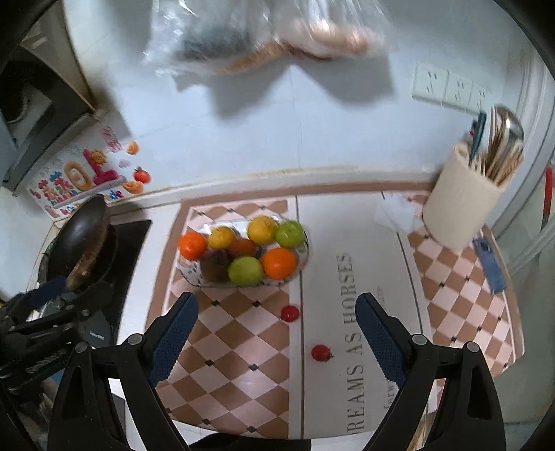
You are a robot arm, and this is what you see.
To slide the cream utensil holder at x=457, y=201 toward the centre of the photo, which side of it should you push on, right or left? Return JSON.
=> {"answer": "right"}
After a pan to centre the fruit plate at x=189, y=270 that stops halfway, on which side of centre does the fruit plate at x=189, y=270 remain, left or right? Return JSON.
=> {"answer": "left"}
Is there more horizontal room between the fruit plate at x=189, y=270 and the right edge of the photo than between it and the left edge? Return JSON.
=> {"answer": "yes"}
